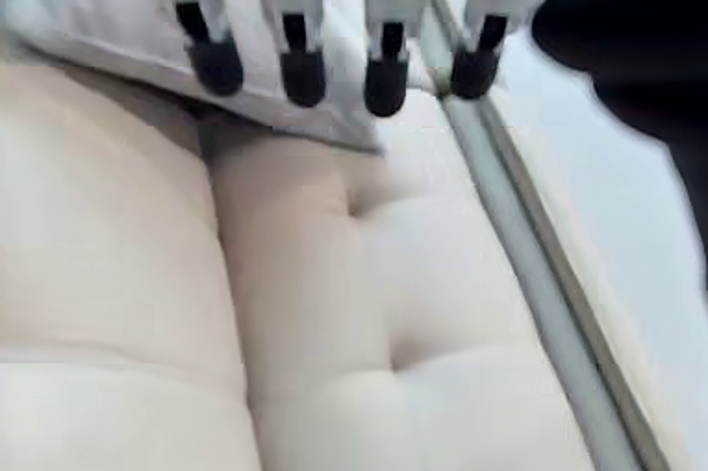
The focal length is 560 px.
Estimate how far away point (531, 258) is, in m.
0.756
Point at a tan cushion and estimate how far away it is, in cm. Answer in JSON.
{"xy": [417, 429], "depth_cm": 55.4}
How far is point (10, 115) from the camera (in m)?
0.435
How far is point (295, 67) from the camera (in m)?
0.194
